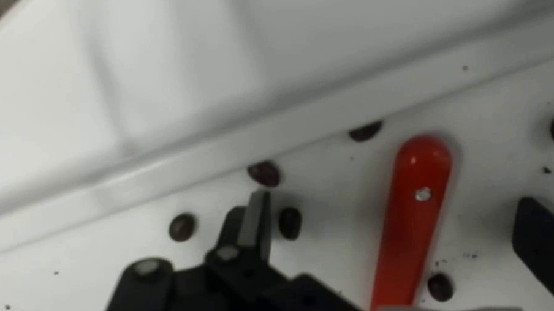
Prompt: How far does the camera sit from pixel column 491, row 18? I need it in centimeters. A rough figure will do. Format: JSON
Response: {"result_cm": 12}

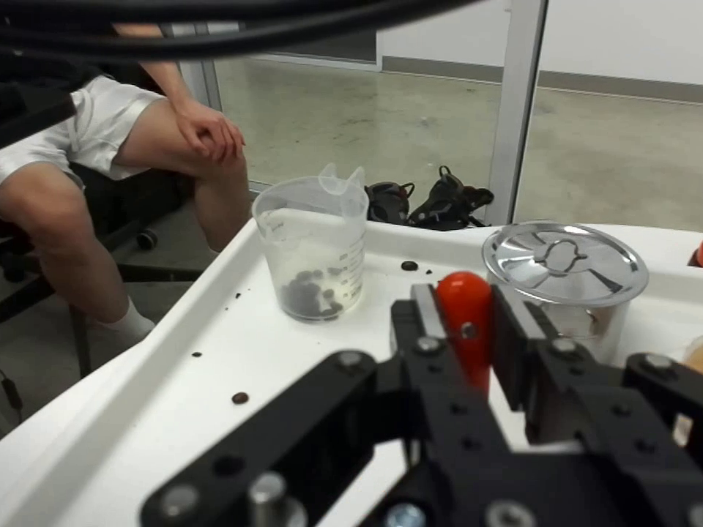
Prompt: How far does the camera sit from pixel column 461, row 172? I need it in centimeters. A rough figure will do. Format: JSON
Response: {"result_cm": 216}

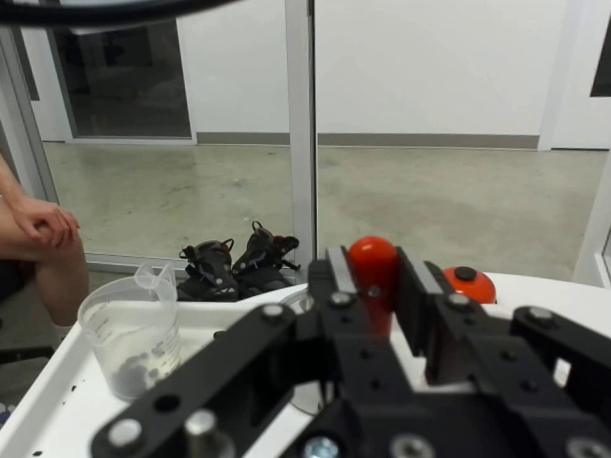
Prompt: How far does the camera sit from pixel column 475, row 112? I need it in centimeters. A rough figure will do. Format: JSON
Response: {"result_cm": 308}

